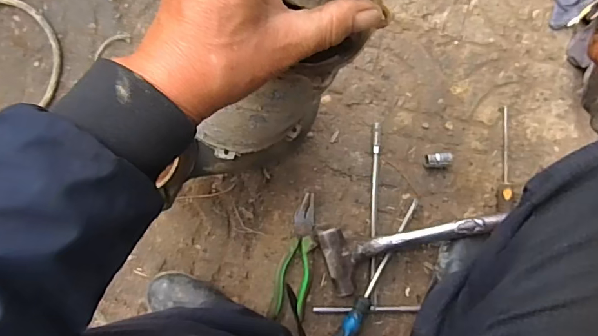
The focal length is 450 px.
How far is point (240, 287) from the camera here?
704 mm

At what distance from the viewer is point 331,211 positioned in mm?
710

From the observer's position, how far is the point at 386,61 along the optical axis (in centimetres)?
70.7

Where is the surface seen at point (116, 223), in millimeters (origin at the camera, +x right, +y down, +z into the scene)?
(-93, 28, 233)

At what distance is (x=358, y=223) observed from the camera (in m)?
0.712

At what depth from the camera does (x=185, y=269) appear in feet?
2.255

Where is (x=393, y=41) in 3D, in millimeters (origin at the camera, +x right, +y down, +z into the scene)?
(150, -200, 707)

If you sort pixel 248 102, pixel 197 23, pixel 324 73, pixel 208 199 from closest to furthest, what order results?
pixel 197 23
pixel 324 73
pixel 248 102
pixel 208 199

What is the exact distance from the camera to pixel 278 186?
701mm

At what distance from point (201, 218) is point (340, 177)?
0.221m

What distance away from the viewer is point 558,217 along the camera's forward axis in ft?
1.305

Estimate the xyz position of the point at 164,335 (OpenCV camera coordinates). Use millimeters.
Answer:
(-99, 122, 339)

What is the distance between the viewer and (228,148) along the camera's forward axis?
1.676 feet

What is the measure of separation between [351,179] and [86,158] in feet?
1.732

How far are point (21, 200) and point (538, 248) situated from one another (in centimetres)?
39.7

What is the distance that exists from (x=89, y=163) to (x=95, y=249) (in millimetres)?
45

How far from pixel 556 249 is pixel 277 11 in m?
0.315

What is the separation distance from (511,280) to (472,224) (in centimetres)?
25.3

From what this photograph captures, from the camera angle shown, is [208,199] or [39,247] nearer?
[39,247]

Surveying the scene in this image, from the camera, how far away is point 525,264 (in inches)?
16.38

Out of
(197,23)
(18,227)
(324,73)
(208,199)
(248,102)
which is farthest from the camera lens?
(208,199)

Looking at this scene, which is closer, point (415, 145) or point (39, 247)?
point (39, 247)

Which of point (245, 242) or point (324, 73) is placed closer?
point (324, 73)
